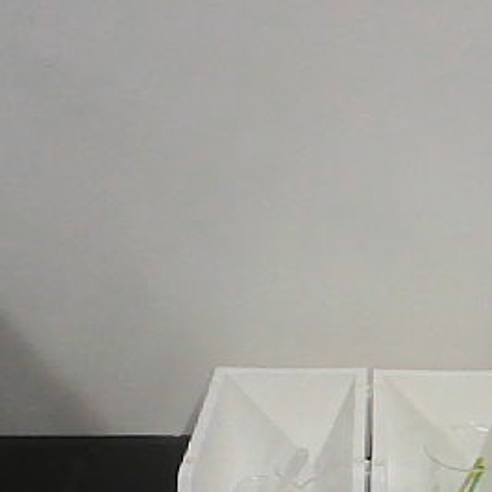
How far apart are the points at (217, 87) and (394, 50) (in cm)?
17.2
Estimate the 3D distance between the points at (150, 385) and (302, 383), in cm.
18.4
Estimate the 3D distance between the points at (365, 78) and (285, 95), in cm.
7.8
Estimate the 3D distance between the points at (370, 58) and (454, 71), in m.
0.079
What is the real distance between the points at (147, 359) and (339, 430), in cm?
22.3
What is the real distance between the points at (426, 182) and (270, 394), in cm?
26.3
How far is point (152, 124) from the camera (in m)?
0.877
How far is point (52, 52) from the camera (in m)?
0.856
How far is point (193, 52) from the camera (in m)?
0.852
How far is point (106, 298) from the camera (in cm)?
94.7
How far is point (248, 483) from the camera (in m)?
0.929
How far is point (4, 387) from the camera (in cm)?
100.1
